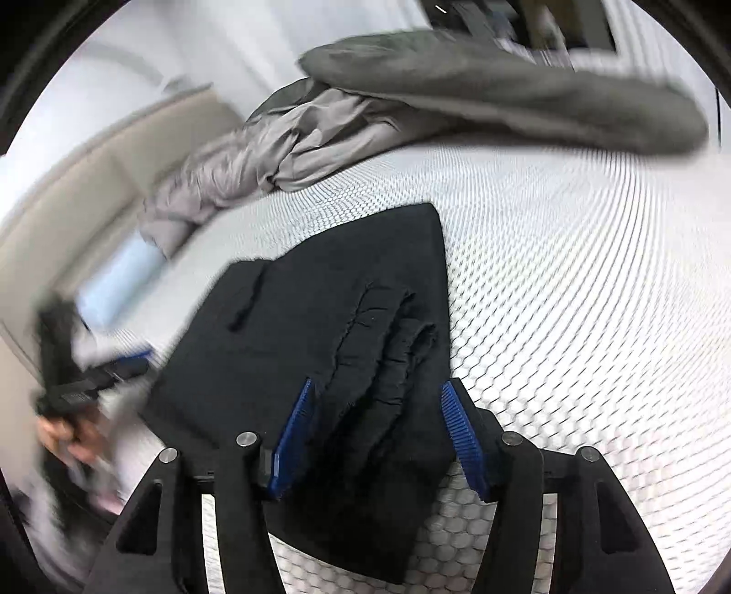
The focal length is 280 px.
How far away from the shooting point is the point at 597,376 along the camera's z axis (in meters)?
0.12

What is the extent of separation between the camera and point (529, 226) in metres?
0.22

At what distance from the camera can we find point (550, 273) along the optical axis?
0.18 metres

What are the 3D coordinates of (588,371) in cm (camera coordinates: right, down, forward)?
(12.5, 3.6, 12.3)

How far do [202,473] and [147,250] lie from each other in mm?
905

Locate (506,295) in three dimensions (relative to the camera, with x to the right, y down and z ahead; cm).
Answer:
(9.6, -1.0, 18.3)

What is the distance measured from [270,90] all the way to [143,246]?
1550 mm

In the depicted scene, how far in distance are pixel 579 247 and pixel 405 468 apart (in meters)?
0.21

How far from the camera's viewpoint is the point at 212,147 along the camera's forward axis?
697mm

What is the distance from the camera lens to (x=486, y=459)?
2.47 inches

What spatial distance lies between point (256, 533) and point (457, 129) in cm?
65.5

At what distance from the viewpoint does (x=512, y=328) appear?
165 millimetres

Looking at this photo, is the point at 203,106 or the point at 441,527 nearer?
the point at 441,527

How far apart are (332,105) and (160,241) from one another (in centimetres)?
64.0

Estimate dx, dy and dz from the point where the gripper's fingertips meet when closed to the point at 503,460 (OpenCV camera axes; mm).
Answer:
(34, 4, -68)

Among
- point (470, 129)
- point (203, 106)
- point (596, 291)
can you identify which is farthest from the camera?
point (203, 106)

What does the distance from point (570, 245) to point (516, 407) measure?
0.15 m

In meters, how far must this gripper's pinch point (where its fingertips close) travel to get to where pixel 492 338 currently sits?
0.09

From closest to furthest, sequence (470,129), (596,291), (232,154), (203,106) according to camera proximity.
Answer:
(596,291), (470,129), (232,154), (203,106)

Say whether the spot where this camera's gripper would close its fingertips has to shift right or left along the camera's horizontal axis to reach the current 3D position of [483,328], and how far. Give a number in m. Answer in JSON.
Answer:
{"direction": "right", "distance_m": 0.072}

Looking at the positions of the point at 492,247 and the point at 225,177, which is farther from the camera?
the point at 225,177

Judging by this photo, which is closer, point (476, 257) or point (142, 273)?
point (476, 257)

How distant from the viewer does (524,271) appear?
0.627 feet

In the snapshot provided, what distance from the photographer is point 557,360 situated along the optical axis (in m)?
0.14

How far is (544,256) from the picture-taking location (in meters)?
0.19

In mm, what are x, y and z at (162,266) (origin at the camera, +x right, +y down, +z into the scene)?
(-648, -133, 686)

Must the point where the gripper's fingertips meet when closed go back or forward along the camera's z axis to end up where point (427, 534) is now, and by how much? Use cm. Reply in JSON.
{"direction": "back", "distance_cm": 3.2}
